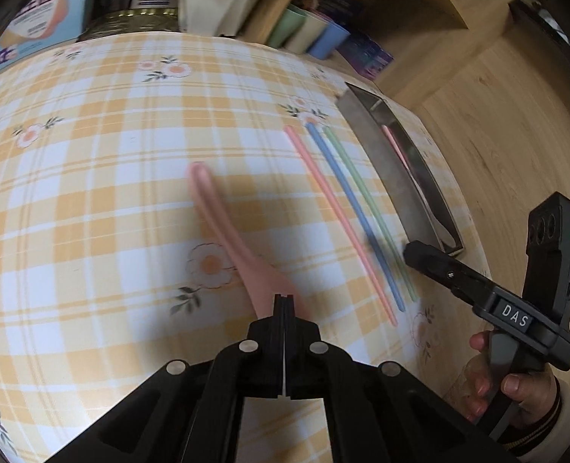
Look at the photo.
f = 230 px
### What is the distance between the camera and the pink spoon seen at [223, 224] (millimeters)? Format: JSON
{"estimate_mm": 155}

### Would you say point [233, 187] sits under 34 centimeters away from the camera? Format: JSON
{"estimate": true}

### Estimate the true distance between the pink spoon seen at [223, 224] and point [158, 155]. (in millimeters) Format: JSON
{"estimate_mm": 76}

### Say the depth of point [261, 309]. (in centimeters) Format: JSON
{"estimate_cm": 14.0}

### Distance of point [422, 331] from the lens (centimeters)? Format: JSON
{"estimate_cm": 21.0}

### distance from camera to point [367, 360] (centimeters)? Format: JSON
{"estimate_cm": 16.4}

